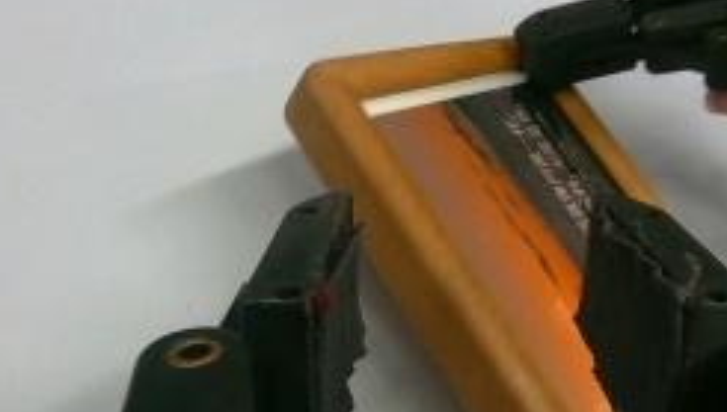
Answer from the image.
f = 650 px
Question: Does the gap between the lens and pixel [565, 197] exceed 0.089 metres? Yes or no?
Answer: yes

